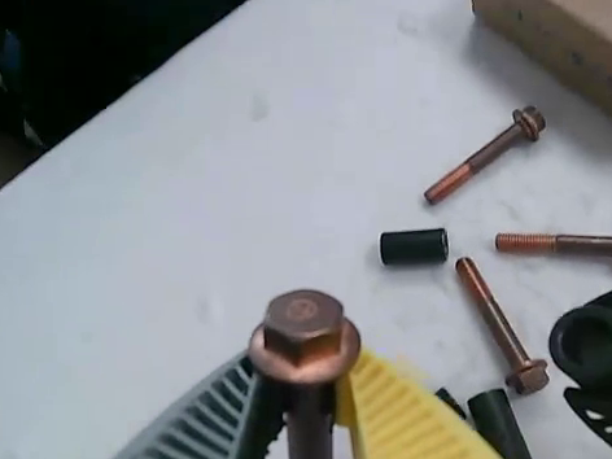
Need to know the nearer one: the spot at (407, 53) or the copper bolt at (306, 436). the copper bolt at (306, 436)
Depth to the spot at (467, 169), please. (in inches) 12.6in
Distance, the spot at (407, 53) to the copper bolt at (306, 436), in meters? 0.322m
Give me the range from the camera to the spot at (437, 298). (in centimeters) 30.0cm
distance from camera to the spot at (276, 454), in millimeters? 291mm
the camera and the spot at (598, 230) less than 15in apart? yes
